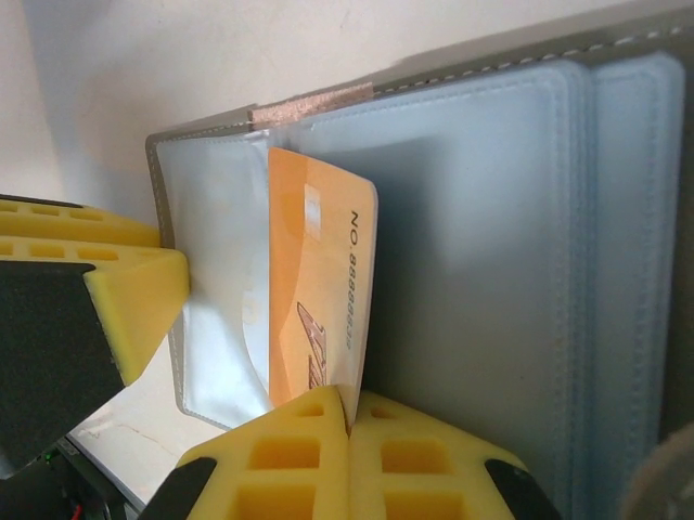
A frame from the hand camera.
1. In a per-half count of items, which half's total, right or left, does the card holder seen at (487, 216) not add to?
Left
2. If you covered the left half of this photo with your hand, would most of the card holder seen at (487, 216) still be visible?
Yes
